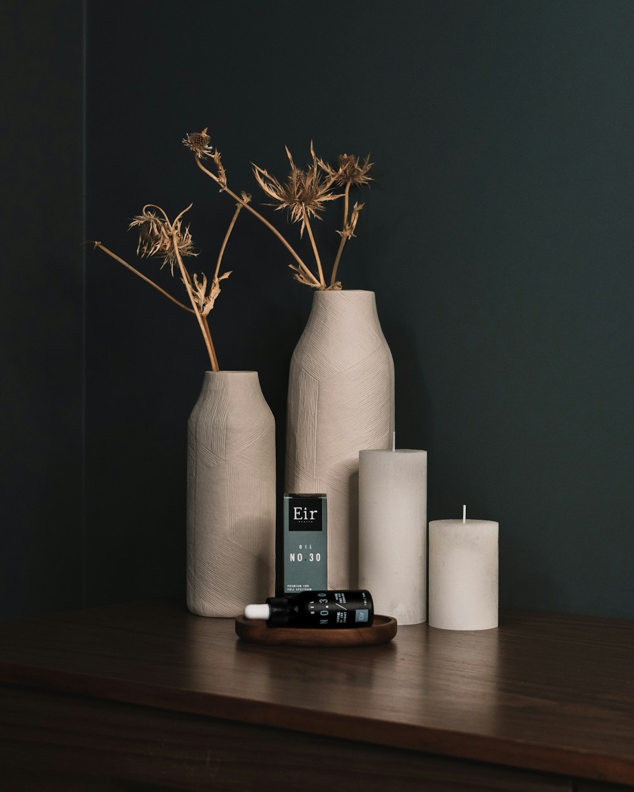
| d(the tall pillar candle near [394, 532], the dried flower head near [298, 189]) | 1.0 feet |
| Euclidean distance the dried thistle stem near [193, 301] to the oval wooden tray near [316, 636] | 1.1 feet |
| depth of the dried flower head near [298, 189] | 4.4 feet |
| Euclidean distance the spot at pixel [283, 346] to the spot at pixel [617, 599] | 1.4 feet |
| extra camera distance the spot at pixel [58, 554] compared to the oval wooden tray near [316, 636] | 1.4 feet |
